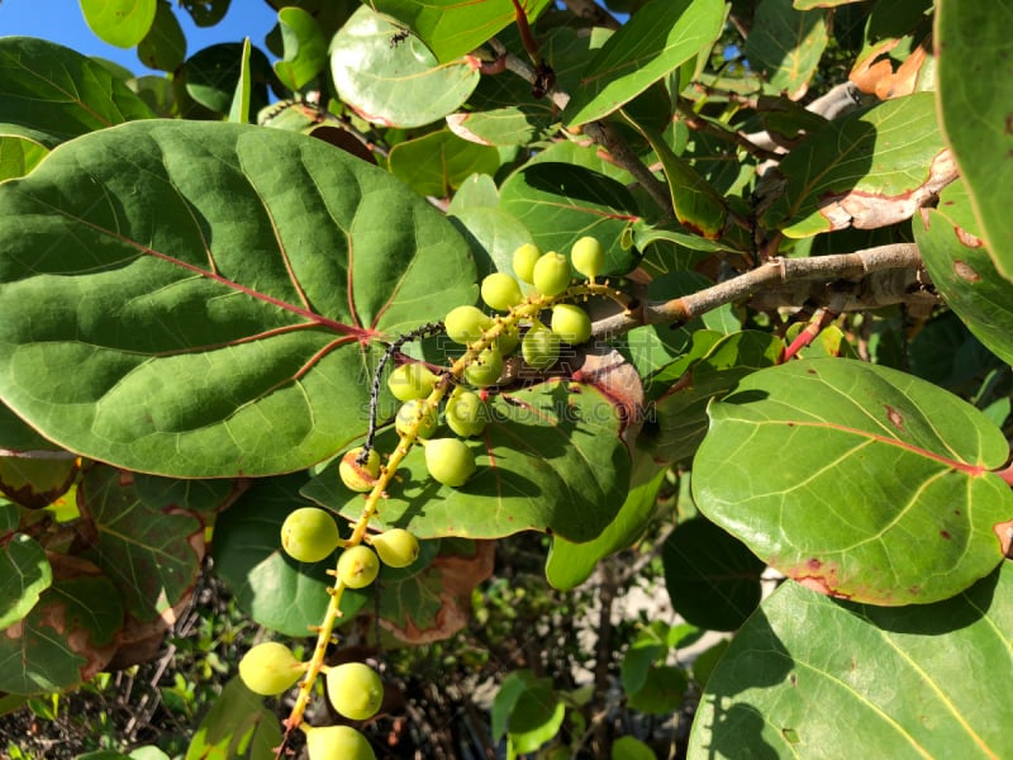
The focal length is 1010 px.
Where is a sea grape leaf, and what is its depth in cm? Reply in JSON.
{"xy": [514, 473], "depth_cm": 30.5}
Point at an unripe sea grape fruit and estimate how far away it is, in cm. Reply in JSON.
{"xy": [270, 669], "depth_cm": 27.6}
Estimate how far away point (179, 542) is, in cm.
40.3
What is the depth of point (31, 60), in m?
0.380
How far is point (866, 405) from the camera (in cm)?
30.2
